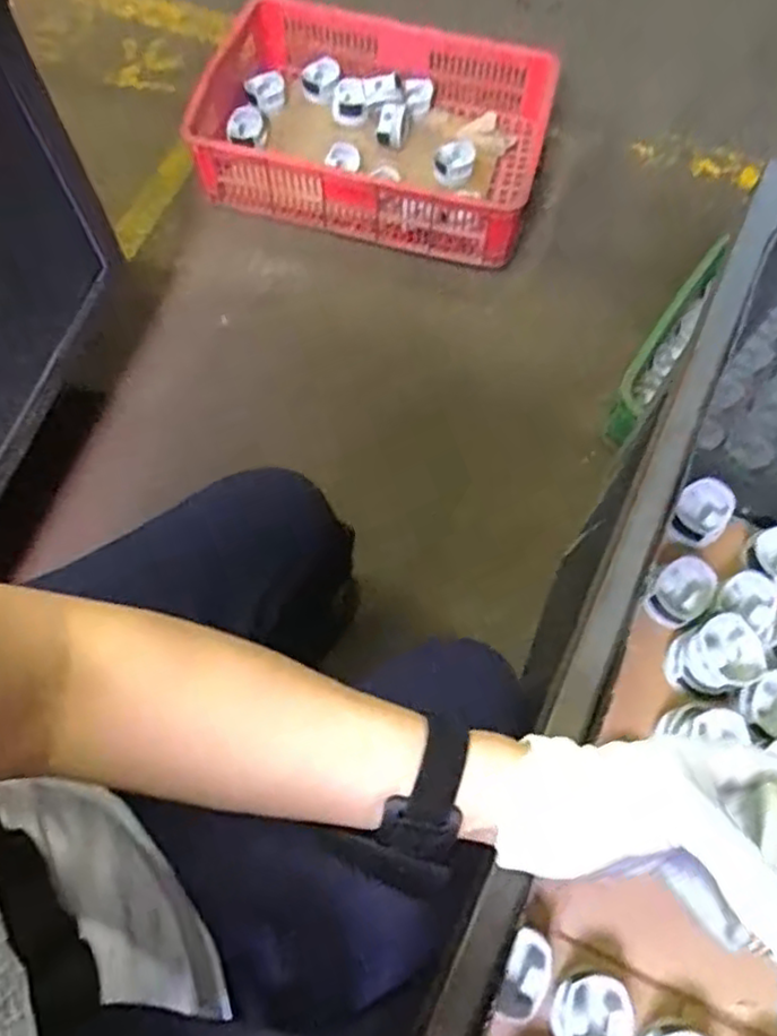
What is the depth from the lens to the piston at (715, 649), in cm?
83.4
